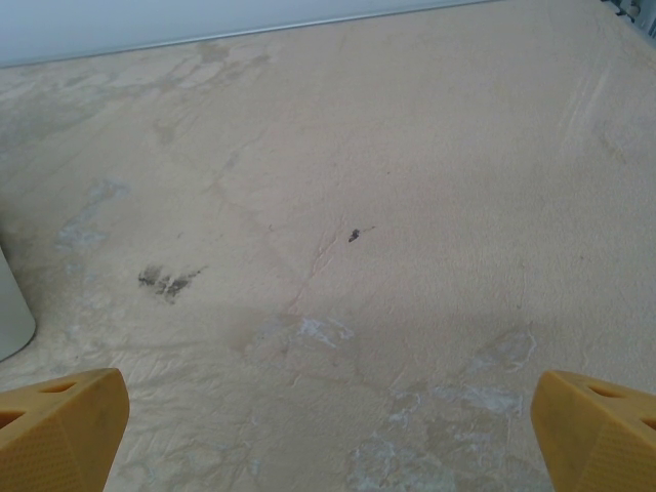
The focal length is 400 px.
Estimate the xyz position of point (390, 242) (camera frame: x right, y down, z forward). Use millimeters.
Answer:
(32, -1, 202)

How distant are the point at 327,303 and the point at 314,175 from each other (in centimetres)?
8.7

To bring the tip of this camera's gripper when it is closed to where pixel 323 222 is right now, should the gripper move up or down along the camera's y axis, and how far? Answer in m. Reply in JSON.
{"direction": "up", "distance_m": 0.045}

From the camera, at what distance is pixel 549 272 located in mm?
181

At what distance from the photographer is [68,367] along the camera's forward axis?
180mm

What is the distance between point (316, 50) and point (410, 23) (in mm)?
87

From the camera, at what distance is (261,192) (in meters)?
0.237

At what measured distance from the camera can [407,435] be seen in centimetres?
14.7

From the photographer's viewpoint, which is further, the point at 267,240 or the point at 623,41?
the point at 623,41

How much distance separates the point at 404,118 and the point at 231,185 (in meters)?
0.120

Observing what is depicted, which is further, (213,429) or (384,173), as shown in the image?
(384,173)

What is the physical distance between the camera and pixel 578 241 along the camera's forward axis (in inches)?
7.46

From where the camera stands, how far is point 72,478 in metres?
0.078

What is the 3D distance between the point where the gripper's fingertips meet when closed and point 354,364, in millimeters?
75

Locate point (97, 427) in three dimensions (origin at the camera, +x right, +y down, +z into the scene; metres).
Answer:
(-0.049, 0.039, 0.085)

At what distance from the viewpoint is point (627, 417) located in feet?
0.229

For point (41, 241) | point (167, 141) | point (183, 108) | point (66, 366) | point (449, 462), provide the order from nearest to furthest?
1. point (449, 462)
2. point (66, 366)
3. point (41, 241)
4. point (167, 141)
5. point (183, 108)

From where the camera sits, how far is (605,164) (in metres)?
0.218

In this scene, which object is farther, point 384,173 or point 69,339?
point 384,173

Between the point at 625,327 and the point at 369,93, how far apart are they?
209 millimetres

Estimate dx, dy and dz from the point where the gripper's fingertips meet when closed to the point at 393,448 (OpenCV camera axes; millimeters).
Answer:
(24, 40, 51)

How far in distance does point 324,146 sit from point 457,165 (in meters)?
0.082

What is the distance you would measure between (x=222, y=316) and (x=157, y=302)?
0.036m

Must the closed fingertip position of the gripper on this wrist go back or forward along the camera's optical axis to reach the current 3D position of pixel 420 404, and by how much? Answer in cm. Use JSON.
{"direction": "forward", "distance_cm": 5.9}

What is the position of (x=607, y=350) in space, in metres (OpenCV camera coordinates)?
(0.111, 0.042, 0.157)

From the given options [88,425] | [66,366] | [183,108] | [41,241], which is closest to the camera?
[88,425]

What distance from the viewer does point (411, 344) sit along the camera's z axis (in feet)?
0.551
